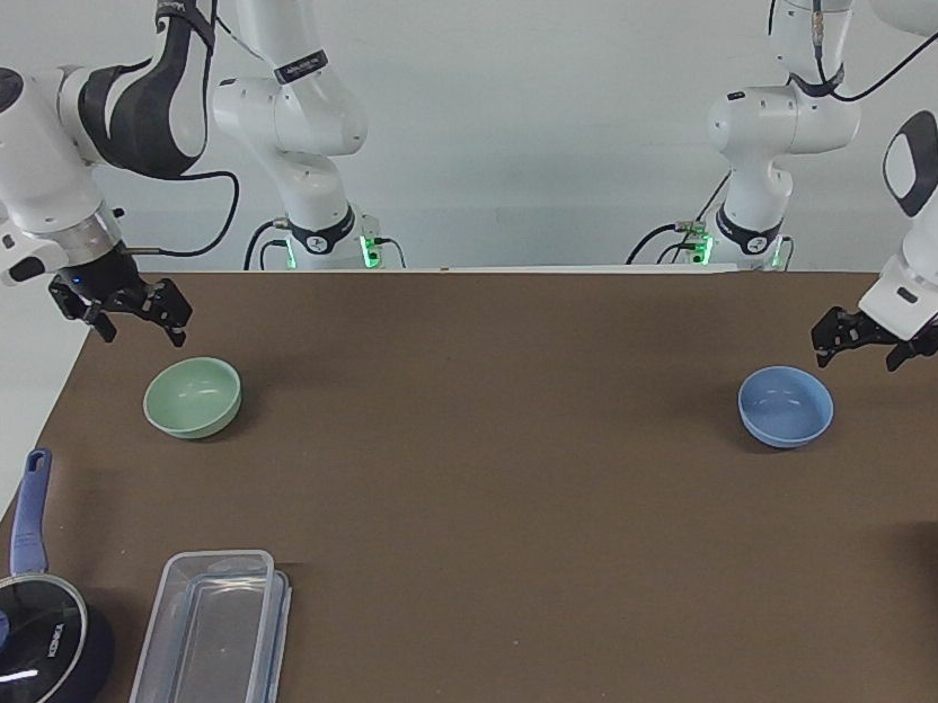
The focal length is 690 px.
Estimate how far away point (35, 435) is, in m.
1.03
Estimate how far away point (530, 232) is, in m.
1.97
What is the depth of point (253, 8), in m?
0.99
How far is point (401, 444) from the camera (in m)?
1.03
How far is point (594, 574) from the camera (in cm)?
92.2
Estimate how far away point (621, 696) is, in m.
0.83
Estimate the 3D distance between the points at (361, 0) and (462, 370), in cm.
89.5
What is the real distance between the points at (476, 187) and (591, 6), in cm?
53.6
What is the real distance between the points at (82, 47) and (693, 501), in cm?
159.5
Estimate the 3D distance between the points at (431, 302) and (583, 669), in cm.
66.3
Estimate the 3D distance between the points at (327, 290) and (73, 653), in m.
0.67
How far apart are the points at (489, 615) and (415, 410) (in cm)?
34.5
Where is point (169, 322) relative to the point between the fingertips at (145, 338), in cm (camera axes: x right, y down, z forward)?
5.5, -1.5, -4.6
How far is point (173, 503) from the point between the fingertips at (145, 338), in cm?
23.4
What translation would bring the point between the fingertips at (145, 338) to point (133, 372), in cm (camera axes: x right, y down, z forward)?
-13.3, 3.4, 20.0
